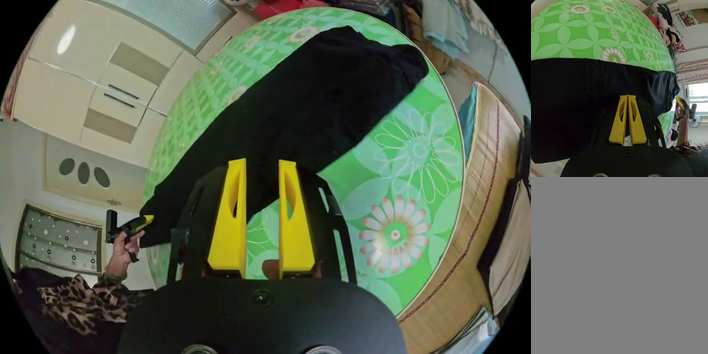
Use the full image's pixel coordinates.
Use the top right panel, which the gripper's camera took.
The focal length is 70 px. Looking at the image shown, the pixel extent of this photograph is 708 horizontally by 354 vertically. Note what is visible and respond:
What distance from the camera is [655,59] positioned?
42.1 cm

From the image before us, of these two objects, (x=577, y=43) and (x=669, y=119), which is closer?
(x=577, y=43)

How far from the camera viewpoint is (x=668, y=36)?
49.53 inches

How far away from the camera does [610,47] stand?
21.1 cm

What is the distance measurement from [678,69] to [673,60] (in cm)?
30.9

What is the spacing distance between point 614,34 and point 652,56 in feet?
0.915

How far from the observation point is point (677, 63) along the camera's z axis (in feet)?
5.594

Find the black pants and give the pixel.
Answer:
[576, 99]

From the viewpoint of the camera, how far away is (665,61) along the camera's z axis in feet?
1.855

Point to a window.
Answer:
(705, 99)

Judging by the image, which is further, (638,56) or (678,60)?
(678,60)

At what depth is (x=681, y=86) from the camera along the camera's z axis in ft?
6.315

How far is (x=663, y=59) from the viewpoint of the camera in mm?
537

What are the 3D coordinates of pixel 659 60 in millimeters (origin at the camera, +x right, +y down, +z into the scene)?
(276, -202, 463)

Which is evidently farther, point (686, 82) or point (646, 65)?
point (686, 82)

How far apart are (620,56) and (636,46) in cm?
12.8

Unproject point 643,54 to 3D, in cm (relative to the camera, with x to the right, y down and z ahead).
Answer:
(11.5, -16.6, 33.2)

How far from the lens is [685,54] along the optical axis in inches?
57.03

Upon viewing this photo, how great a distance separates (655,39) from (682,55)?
1.842 metres
